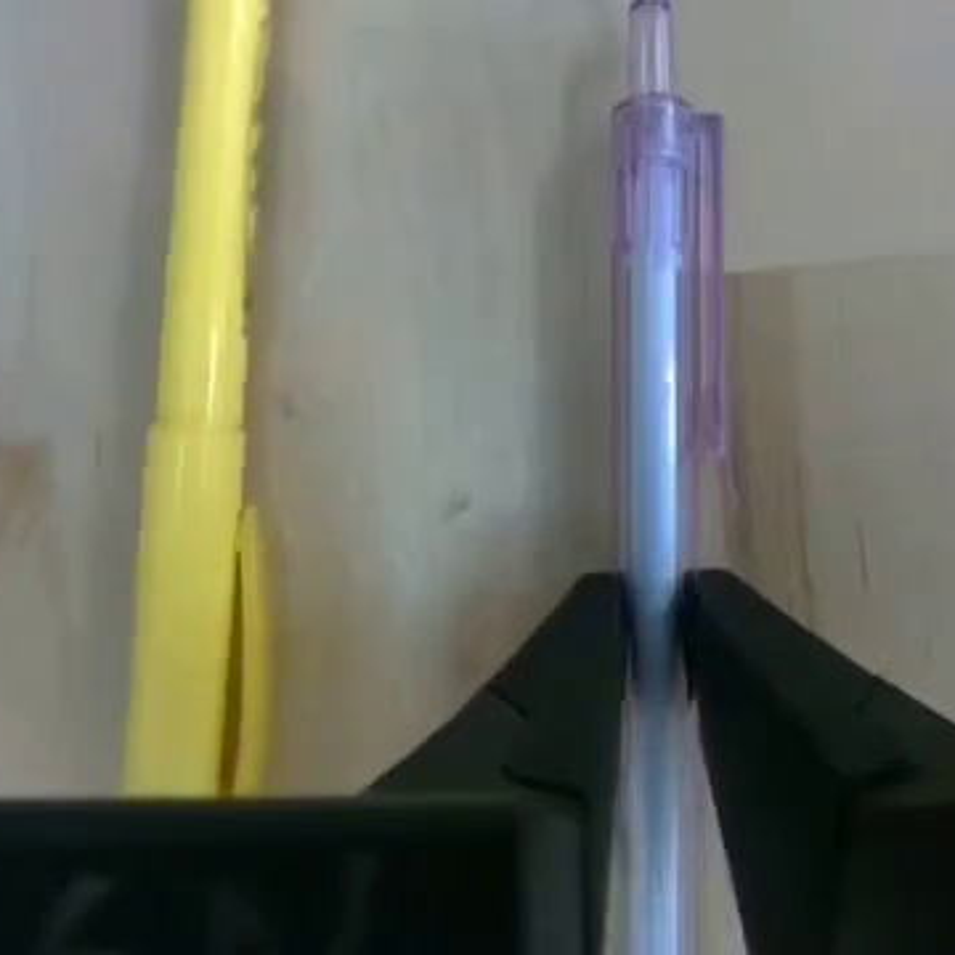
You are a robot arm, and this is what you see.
Operator: If a robot wrongly reported which side of the purple pen at (656, 346) the yellow marker at (200, 481) is on, what did it report, right or left?
Robot: Right
Operator: Which side edge of the image is the yellow marker at (200, 481) not nearer to than the purple pen at (656, 346), left or right?
Robot: Right
